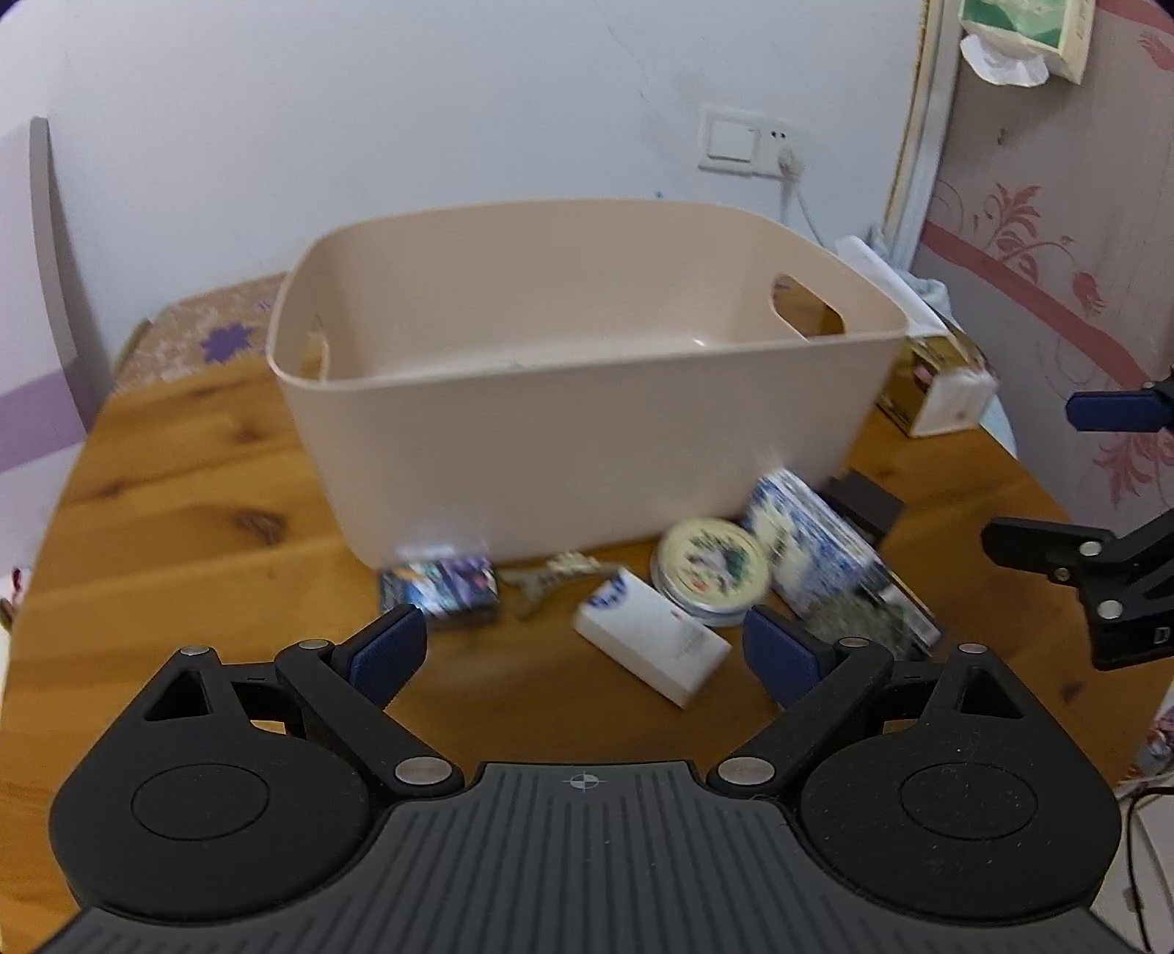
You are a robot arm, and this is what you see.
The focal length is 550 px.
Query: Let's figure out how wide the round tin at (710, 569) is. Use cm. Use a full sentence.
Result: The real-world width of the round tin at (710, 569) is close to 5.5 cm.
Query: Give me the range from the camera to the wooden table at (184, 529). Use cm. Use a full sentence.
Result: The z-distance from the camera to the wooden table at (184, 529) is 26.1 cm.
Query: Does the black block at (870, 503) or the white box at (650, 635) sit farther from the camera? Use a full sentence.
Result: Looking at the black block at (870, 503) and the white box at (650, 635), the one further back is the black block.
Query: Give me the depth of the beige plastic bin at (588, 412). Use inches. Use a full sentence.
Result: From where the picture was taken, the beige plastic bin at (588, 412) is about 7.5 in away.
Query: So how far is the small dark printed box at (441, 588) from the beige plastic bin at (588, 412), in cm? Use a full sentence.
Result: The distance from the small dark printed box at (441, 588) to the beige plastic bin at (588, 412) is 9.8 cm.
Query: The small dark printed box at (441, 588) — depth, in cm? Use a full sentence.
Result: The z-distance from the camera to the small dark printed box at (441, 588) is 22.4 cm.
